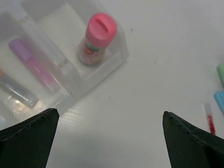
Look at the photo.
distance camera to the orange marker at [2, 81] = 0.33m
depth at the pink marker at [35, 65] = 0.35m
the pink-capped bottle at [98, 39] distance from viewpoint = 0.28m
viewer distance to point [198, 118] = 0.44m
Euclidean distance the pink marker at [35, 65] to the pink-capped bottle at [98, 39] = 0.14m
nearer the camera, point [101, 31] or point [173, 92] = point [101, 31]
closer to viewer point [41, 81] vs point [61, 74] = point [61, 74]
